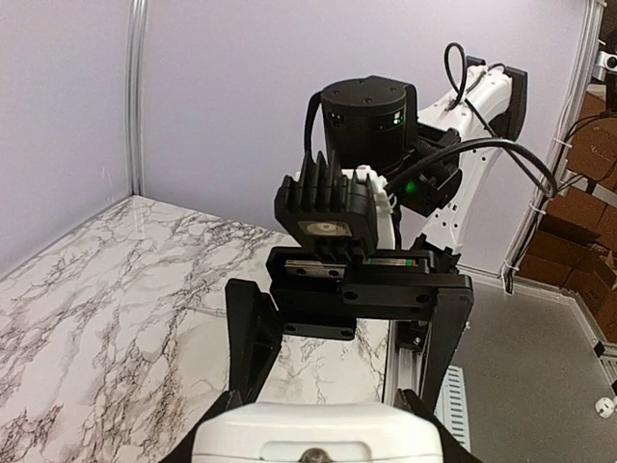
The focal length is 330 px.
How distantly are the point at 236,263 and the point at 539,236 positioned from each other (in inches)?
74.59

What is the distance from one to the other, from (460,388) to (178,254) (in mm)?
559

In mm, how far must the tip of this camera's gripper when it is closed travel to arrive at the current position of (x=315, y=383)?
349

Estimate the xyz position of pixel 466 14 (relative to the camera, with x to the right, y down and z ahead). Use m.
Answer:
(0.297, -0.438, 0.488)

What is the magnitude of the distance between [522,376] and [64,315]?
2.527 feet

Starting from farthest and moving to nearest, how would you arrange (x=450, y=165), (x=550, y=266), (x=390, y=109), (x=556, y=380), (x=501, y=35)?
(x=550, y=266) → (x=501, y=35) → (x=556, y=380) → (x=450, y=165) → (x=390, y=109)

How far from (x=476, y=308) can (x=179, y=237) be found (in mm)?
642

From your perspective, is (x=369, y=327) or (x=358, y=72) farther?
(x=358, y=72)

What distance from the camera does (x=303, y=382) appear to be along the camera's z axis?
0.409 m

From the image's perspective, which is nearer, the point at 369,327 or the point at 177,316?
the point at 177,316

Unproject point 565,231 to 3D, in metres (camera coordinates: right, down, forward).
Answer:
(1.584, -0.040, 1.639)

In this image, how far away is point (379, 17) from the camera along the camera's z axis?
1.753ft

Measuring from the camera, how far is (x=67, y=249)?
1.807ft

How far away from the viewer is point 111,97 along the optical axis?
0.653 m

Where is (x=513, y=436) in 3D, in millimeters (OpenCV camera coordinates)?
(284, 283, 347)

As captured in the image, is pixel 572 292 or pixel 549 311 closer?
pixel 549 311

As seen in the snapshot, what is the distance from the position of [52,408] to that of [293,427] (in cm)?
43.2

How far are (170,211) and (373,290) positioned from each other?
70.7 centimetres

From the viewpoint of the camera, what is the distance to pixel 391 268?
0.571 ft

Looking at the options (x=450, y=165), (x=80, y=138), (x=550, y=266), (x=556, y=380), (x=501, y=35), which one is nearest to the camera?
(x=450, y=165)

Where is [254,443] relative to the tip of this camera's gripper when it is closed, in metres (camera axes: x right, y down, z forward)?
(-0.013, -0.014, -0.039)

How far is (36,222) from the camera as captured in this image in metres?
0.522

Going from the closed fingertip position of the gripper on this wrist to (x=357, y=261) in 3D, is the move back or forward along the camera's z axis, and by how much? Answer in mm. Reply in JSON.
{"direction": "forward", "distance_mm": 84}

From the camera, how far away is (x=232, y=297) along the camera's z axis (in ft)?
0.596

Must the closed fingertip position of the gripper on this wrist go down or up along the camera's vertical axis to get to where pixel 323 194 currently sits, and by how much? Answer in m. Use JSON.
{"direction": "up", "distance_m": 0.069}

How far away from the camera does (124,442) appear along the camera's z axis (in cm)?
27.9

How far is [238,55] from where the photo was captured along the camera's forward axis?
0.630 metres
